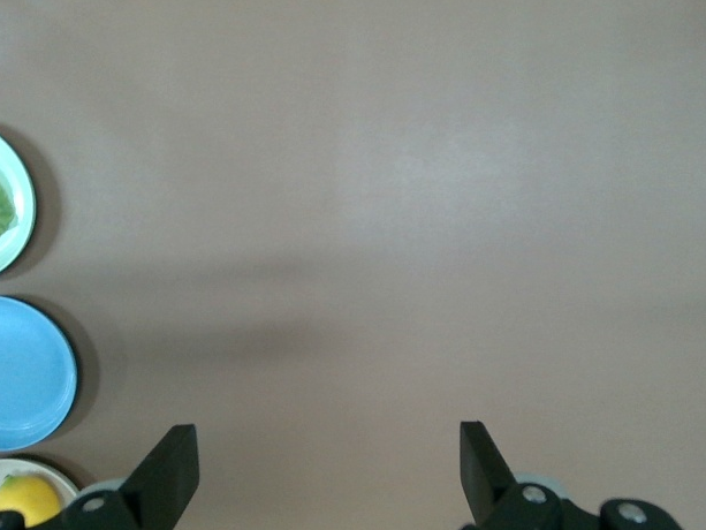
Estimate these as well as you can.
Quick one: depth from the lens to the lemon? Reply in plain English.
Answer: Roughly 55.1 centimetres.
